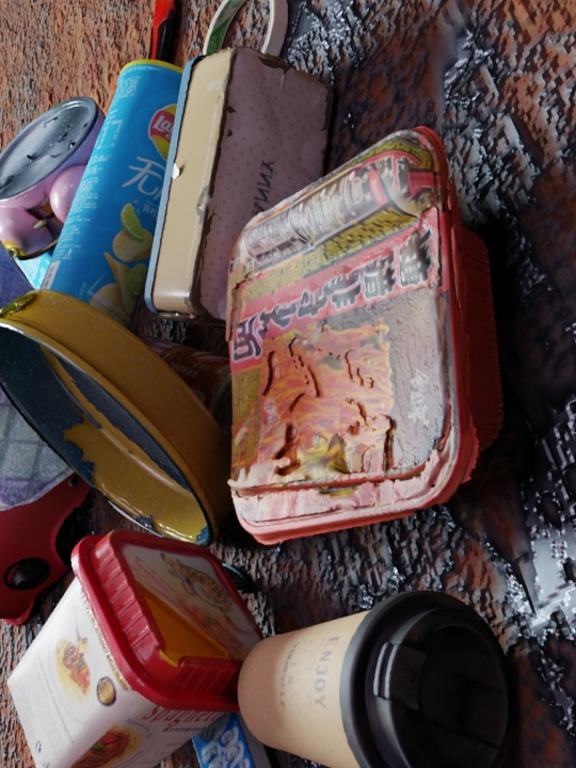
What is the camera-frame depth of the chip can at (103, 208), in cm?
70.2
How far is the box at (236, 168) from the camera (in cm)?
61.4
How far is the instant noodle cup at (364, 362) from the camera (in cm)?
50.6
